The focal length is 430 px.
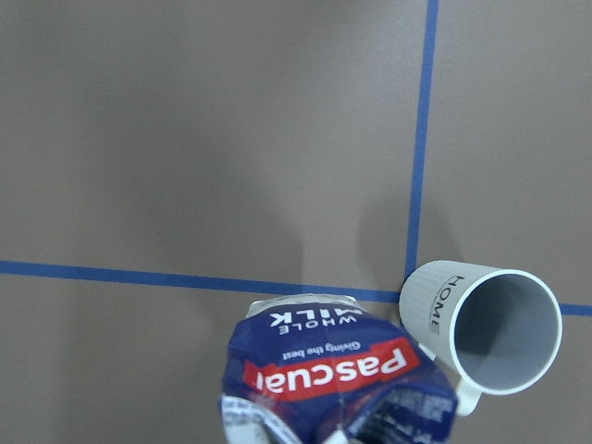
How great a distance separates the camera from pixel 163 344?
0.352 m

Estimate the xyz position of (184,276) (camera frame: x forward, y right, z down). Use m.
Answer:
(0.353, -0.092, 0.042)

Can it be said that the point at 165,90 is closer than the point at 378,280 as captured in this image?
Yes

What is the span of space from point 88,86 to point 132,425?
0.903 feet

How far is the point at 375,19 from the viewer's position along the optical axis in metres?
0.372

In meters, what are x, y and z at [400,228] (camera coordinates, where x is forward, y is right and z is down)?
(0.378, 0.092, 0.003)

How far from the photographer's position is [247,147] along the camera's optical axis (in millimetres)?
358

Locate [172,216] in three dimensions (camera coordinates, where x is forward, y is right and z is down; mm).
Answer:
(351, -101, -6)

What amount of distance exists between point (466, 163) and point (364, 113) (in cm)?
10.3

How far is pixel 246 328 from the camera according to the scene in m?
0.183

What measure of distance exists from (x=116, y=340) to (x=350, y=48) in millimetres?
311

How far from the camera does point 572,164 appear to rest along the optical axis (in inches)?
15.80

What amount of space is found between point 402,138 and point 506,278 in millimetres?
145

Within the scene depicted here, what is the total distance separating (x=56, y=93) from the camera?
0.337 metres

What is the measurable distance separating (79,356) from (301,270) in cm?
19.1

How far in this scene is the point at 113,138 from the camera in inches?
13.51

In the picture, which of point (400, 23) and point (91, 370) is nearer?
point (91, 370)

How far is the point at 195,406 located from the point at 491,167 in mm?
331

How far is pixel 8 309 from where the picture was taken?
0.335 m

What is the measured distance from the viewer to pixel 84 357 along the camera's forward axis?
344 millimetres

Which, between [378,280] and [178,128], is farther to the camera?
[378,280]
